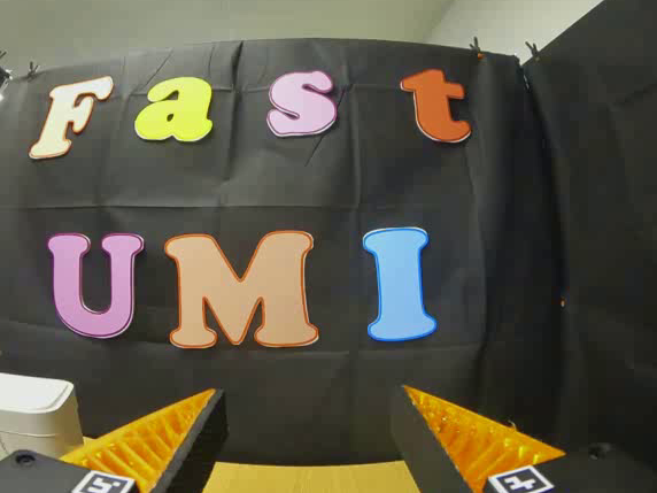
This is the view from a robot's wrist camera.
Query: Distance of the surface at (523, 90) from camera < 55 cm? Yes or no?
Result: no
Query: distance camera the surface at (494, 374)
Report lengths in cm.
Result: 81.8 cm
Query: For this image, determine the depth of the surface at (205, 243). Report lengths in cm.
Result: 85.8 cm
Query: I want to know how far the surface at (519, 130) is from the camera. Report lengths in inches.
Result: 42.5 in
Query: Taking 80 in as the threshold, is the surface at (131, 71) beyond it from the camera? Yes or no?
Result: no
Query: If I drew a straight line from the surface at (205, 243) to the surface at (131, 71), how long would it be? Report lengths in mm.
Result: 846 mm
